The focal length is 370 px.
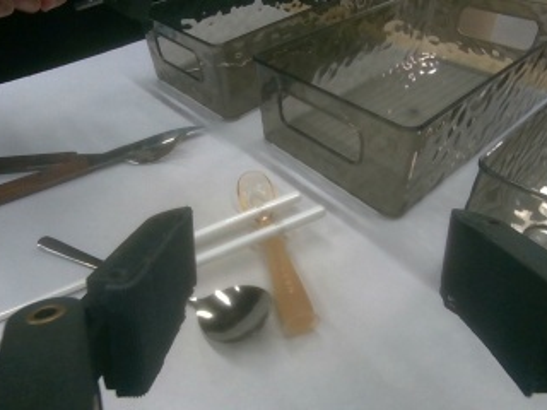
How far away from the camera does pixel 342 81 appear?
1.242ft

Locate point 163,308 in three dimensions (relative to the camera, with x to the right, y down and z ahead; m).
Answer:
(-0.023, 0.022, 0.079)

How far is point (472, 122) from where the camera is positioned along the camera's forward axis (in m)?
0.256

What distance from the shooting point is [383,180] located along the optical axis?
0.799 feet

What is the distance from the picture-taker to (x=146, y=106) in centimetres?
40.2

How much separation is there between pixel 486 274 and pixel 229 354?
0.507 feet

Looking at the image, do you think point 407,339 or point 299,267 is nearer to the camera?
point 407,339

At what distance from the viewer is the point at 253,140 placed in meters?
0.343

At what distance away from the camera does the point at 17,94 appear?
0.439m

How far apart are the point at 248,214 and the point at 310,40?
0.559 ft

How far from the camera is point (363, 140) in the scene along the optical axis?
0.238 m

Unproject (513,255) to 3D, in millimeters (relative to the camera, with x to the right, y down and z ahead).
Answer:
(48, 10, 73)

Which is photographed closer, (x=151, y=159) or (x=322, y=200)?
(x=322, y=200)

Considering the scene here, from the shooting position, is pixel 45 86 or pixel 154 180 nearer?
pixel 154 180

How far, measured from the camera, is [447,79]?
396 millimetres

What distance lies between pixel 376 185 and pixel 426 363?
114 mm

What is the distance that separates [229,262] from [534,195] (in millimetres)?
173

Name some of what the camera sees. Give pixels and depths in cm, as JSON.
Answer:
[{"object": "steel spoon", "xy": [226, 311], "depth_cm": 19.8}, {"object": "amber spoon", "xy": [282, 263], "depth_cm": 22.6}]
